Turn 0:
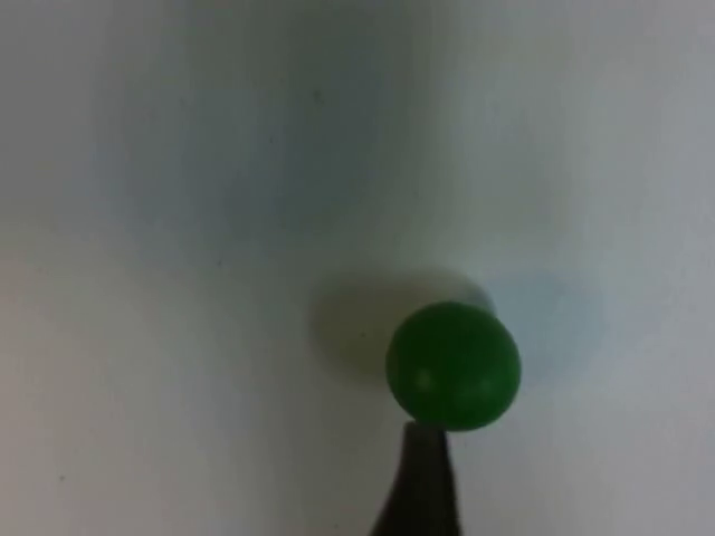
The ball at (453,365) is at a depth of 22 centimetres.
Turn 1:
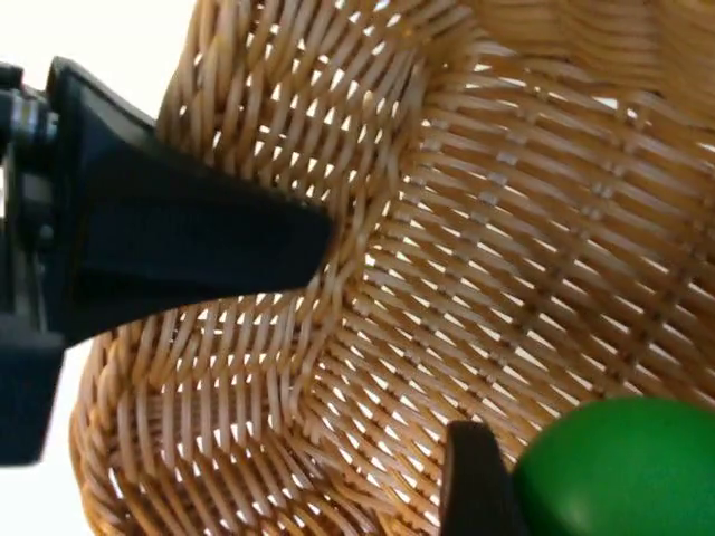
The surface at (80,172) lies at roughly 13 centimetres from the camera.
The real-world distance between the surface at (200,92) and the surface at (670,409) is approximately 12 centimetres.
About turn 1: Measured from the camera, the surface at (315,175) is 19 centimetres away.
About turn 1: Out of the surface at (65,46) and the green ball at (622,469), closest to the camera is the green ball at (622,469).
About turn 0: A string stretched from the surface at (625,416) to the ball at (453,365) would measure 8 centimetres.
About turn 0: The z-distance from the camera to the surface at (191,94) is 24 centimetres.
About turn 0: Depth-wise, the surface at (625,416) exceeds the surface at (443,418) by 4 centimetres.
